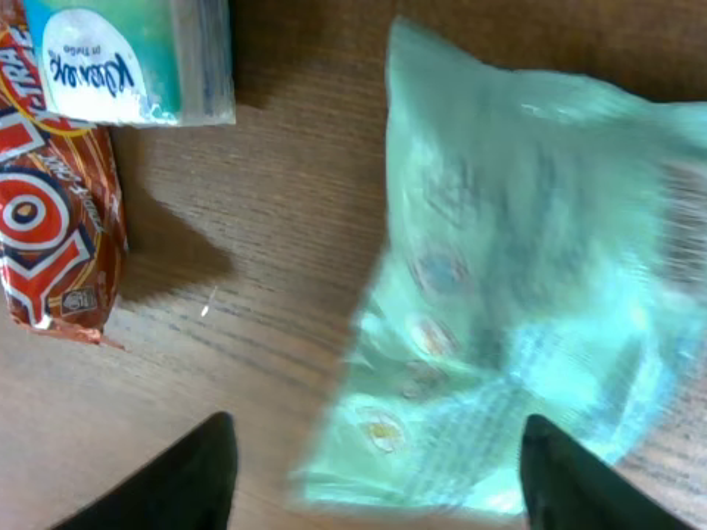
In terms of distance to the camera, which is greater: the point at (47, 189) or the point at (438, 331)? the point at (47, 189)
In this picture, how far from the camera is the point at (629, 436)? 5.0 in
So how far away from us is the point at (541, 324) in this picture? 4.4 in
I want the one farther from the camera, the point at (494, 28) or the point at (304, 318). the point at (304, 318)
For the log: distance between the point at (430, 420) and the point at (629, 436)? 2.2 in
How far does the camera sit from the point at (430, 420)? 4.9 in
